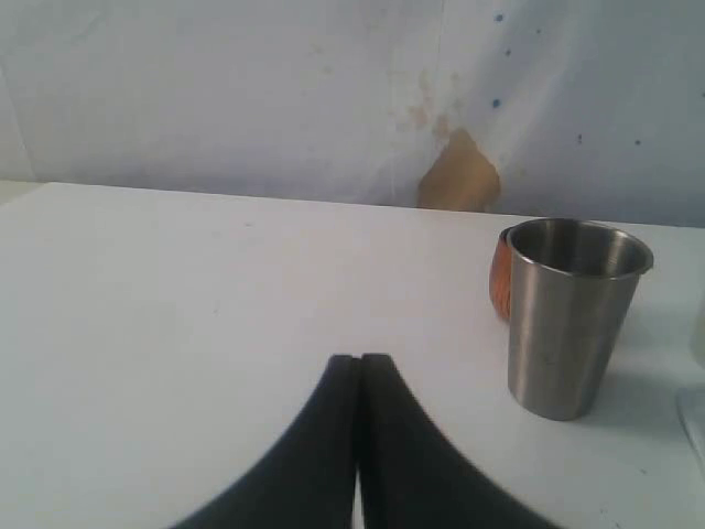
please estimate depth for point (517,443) About 0.352 metres from the camera.
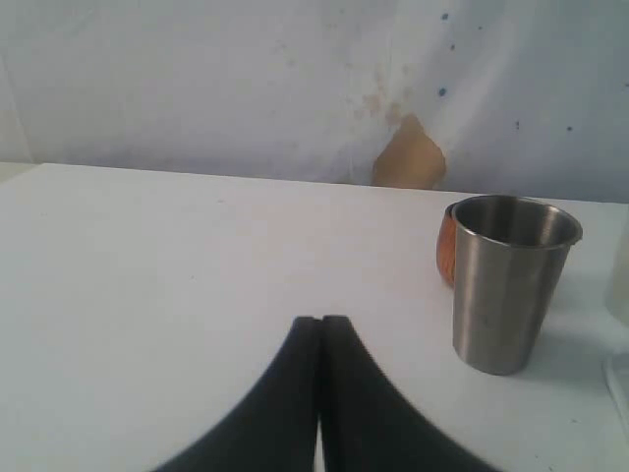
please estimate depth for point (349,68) About 0.668 metres from the camera.
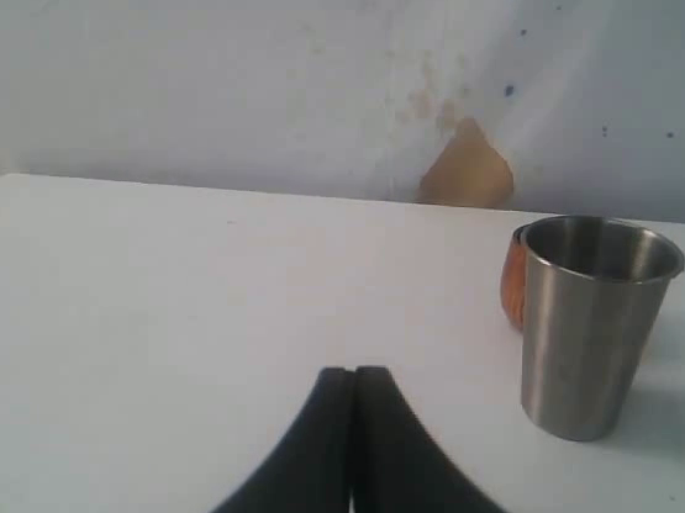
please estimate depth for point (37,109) About 0.757 metres from the camera.
